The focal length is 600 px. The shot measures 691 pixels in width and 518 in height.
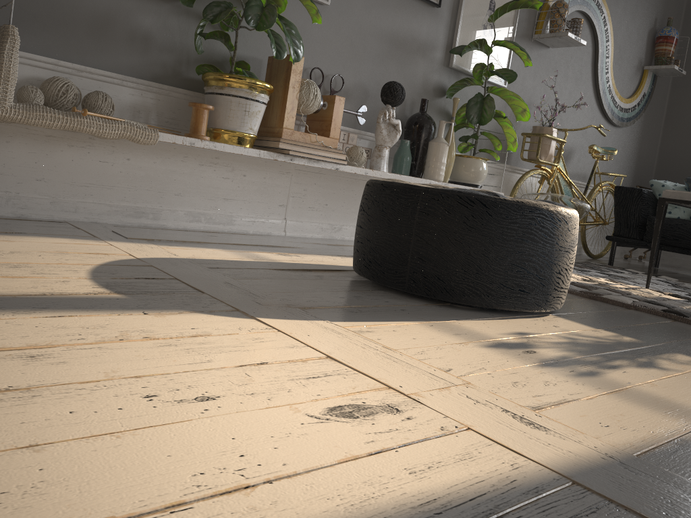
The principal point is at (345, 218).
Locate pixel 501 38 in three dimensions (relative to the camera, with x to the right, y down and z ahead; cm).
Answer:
(102, -117, 389)

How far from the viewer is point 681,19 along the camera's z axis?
5.63 metres

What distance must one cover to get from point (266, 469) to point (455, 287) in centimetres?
115

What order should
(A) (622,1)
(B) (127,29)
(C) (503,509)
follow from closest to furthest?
1. (C) (503,509)
2. (B) (127,29)
3. (A) (622,1)

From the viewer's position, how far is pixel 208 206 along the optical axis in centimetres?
272

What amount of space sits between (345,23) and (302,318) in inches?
84.3

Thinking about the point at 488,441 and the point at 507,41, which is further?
the point at 507,41

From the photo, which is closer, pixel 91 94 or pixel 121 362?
pixel 121 362

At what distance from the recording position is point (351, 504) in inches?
23.3

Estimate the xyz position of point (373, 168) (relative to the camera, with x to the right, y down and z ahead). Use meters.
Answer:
(0.15, -0.26, 3.10)

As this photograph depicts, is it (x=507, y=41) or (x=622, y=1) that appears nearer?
(x=507, y=41)

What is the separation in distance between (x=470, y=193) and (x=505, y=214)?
11 cm

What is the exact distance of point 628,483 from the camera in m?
0.73

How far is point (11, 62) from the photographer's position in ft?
6.08

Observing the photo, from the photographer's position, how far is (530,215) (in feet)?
5.60

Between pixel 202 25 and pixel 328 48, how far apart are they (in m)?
0.78

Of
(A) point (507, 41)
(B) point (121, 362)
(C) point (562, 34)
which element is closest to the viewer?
(B) point (121, 362)

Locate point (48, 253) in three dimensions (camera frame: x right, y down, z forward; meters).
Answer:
(-0.80, 0.09, 1.61)

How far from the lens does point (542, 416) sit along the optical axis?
924 millimetres

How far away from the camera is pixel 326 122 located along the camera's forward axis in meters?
2.81

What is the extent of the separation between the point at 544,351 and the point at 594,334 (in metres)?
0.37

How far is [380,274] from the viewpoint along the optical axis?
6.01 ft

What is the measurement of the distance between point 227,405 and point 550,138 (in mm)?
3614
